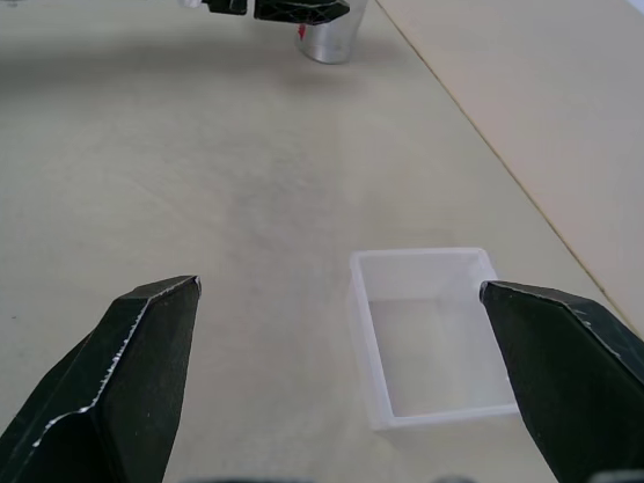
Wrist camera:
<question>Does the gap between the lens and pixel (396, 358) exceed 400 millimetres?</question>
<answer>no</answer>
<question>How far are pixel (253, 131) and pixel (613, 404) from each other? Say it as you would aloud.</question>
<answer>three hundred eight millimetres</answer>
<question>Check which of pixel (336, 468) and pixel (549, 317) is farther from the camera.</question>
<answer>pixel (336, 468)</answer>
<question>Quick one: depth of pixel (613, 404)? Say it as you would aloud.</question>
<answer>sixty-five millimetres</answer>
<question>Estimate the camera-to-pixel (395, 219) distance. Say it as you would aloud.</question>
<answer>three hundred twenty millimetres</answer>
